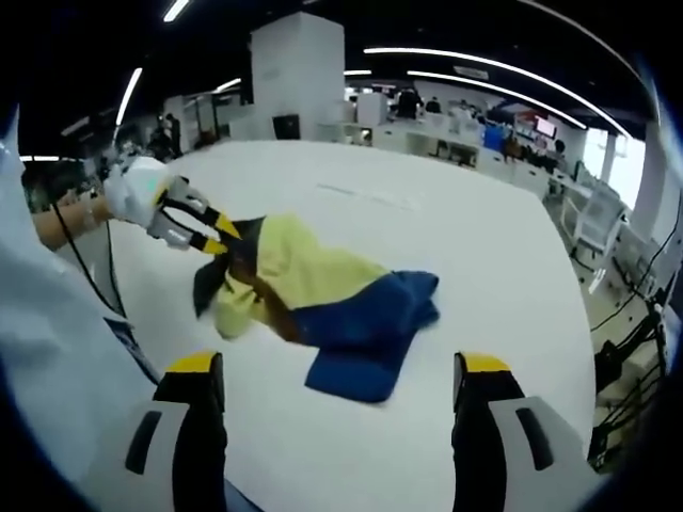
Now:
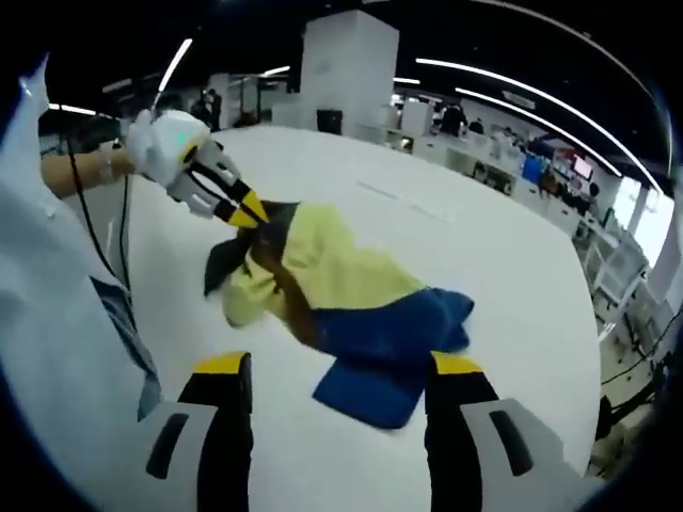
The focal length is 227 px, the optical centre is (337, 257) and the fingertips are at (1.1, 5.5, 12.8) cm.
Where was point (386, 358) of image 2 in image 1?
[362, 342]
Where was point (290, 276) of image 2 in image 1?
[267, 285]
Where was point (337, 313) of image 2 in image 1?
[313, 309]
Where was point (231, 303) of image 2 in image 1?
[220, 318]
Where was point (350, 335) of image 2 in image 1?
[327, 326]
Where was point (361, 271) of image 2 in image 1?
[326, 269]
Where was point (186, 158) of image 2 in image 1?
[158, 200]
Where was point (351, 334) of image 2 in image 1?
[328, 325]
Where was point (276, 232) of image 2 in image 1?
[248, 248]
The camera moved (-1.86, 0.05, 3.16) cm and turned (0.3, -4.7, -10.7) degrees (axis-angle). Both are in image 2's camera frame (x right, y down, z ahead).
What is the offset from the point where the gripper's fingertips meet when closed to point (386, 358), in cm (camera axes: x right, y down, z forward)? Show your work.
In image 1: (362, 342)
Lens distortion: too large to triangulate
Depth ≈ 19.2 cm
Right of the camera ≈ 4.6 cm
Down from the camera ≈ 9.4 cm
From the fingertips = (right, down, depth) - fingertips = (4.6, 9.4, 19.2) - (1.1, 5.5, 12.8) = (3.5, 3.9, 6.4) cm
Between the fingers? no
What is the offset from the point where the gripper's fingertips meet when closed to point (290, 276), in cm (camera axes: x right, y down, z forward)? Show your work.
In image 1: (267, 285)
Lens distortion: small
Corrected for the turn = (267, 285) rotated by (-0.3, 4.7, 10.7) degrees = (283, 274)
Disparity in x = 283 - 290 = -7 px, too small to triangulate
Depth ≈ 25.3 cm
Right of the camera = (x - centre x) * depth / focal length = (290 - 337) * 25.3 / 227 = -5.2 cm
Down from the camera = (y - centre y) * depth / focal length = (276 - 257) * 25.3 / 227 = 2.1 cm
From the fingertips = (right, down, depth) - fingertips = (-5.2, 2.1, 25.3) - (1.1, 5.5, 12.8) = (-6.3, -3.4, 12.5) cm
Between the fingers? no
